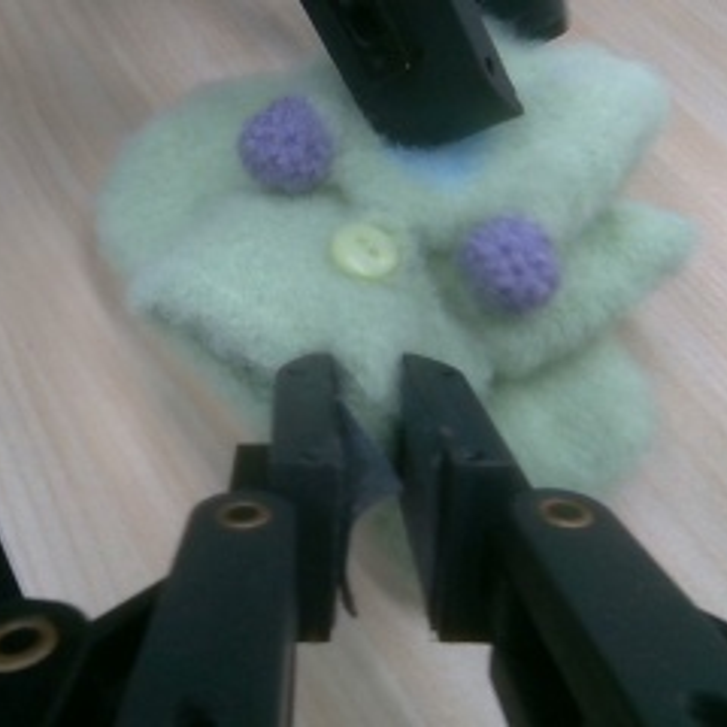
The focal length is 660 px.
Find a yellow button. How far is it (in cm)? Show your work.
Position in the image: (361, 246)
Endpoints: (331, 249), (398, 249)
Span in pixels = 398 - 331 = 67 px
Actual span ≈ 1.0 cm
Distance = focal length · actual span / span in pixels = 660 · 1.0 / 67 = 9.9 cm
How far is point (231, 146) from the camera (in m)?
0.113
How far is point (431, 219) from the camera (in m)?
0.101
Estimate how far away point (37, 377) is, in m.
0.143
